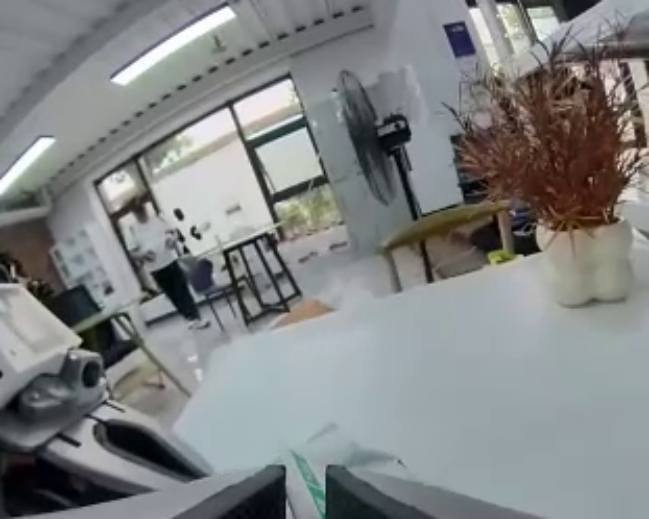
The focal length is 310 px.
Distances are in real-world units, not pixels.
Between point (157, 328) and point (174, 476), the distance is 458.0 cm.
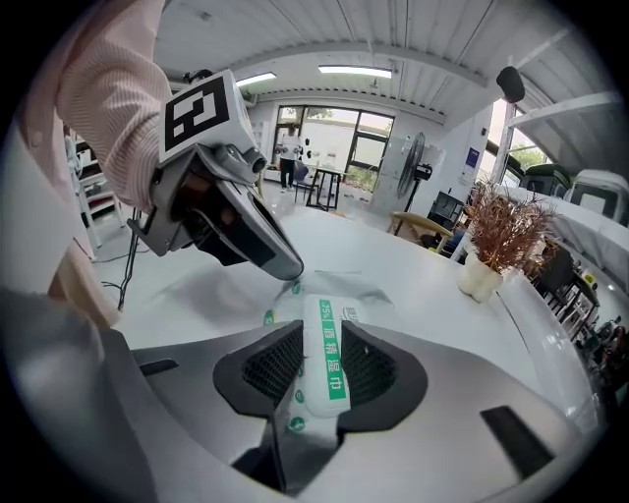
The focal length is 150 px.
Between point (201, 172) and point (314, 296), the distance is 13.8 cm.
